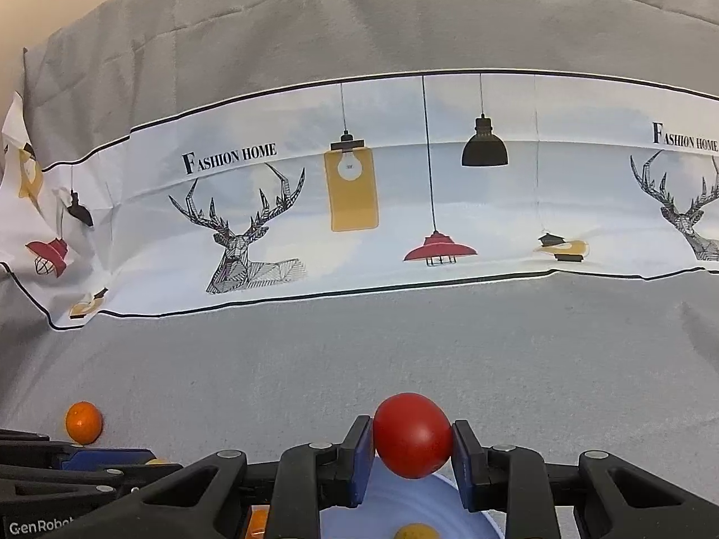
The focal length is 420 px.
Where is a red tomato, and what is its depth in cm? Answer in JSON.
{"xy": [412, 435], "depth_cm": 13.6}
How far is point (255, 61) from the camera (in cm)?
41.6
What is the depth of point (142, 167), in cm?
46.0
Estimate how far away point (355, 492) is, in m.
0.098
